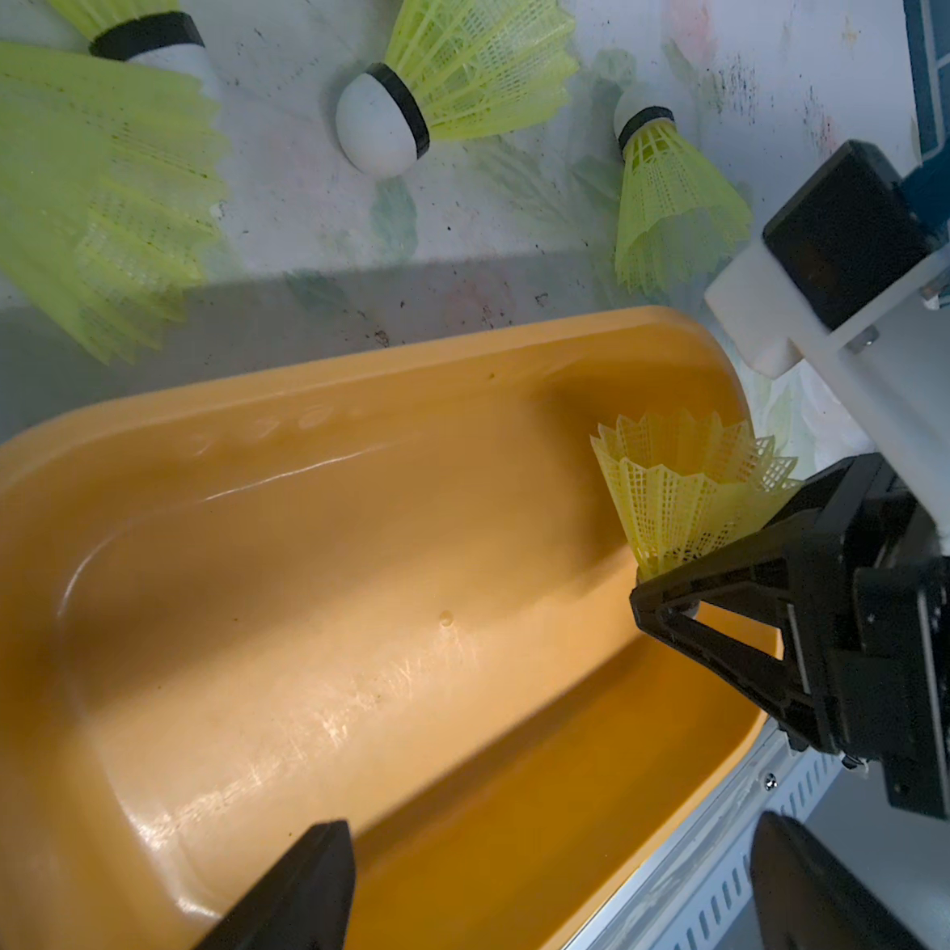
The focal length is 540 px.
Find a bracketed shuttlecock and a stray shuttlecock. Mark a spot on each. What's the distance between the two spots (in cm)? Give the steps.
Bracketed shuttlecock: at (700, 483), depth ≈ 20.0 cm
Stray shuttlecock: at (657, 237), depth ≈ 23.6 cm
Offset in the image plane ≈ 10.2 cm
Depth offset = 23.6 − 20.0 = 3.6 cm
Straight-line distance = √(offset in the image plane² + depth offset²) = √(10.2² + 3.6²) = 10.8 cm
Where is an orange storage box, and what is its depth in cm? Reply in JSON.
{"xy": [258, 608], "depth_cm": 16.9}
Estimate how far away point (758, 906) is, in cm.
8.9
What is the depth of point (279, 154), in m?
0.17
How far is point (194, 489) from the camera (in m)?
0.16
